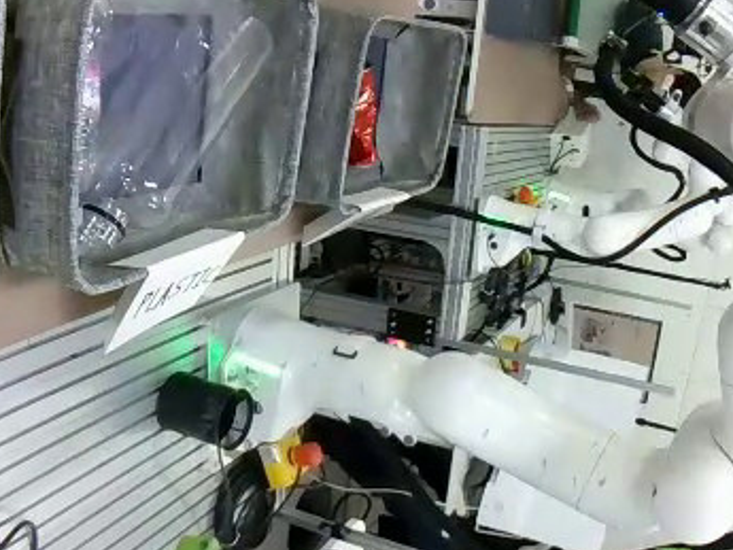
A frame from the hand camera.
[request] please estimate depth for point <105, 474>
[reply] roughly 34.6 inches
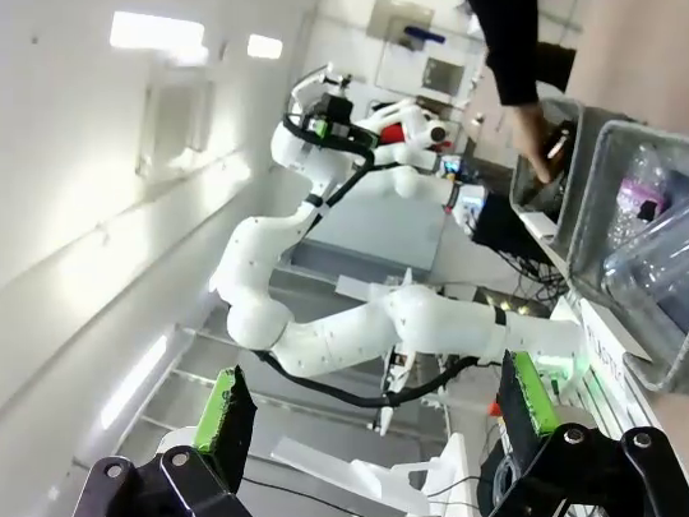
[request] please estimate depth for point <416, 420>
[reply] roughly 147.1 inches
